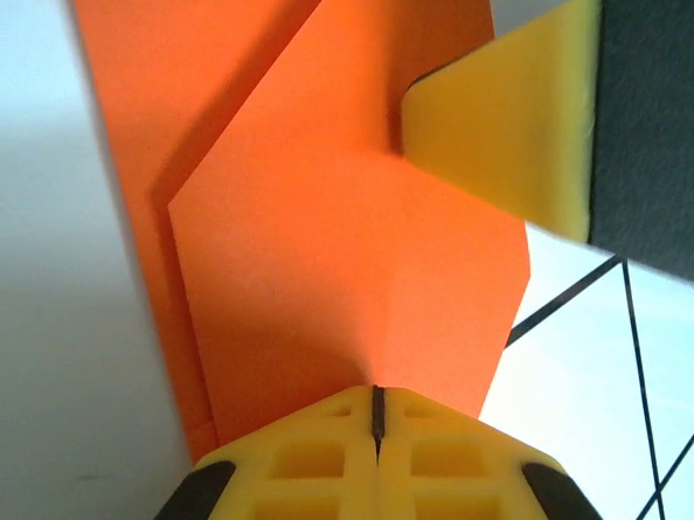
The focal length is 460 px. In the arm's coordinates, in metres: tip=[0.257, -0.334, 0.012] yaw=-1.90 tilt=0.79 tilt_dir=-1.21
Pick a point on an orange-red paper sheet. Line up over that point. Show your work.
Orange-red paper sheet: at (331, 269)
Where the gripper would land: (366, 405)
Error right in the image ≈ -0.010 m
Error up in the image ≈ 0.028 m
Image right, in the arm's axes = (cos(yaw), sin(yaw)) = (cos(-1.90), sin(-1.90)) = (-0.323, -0.946)
Image up, in the arm's axes = (-sin(yaw), cos(yaw)) = (0.946, -0.323)
Move = error right * image right + error up * image up = -0.010 * (-0.323, -0.946) + 0.028 * (0.946, -0.323) = (0.030, 0.000) m
Target = tip + move = (0.257, -0.334) + (0.030, 0.000) = (0.287, -0.334) m
Length of the move = sqrt(0.030^2 + 0.000^2) = 0.030 m
Lined up to begin with (within 0.02 m)? 0.030 >= 0.02, so no
